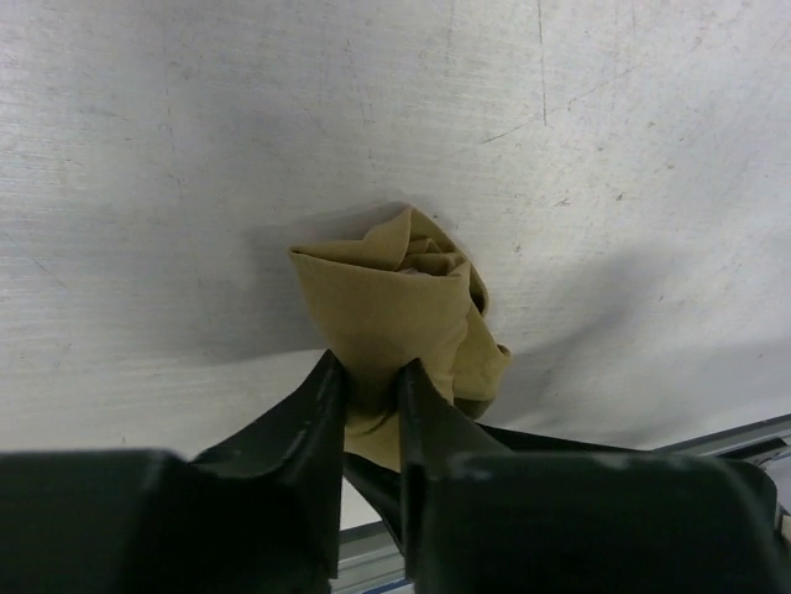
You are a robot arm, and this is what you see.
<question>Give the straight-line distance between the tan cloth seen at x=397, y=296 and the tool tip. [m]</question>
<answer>0.036 m</answer>
